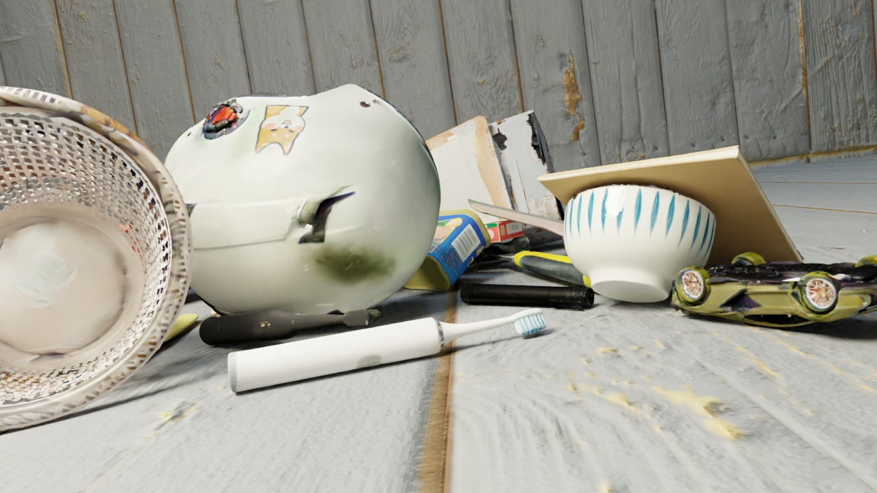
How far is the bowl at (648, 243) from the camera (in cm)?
49.9
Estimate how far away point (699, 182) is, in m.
0.52
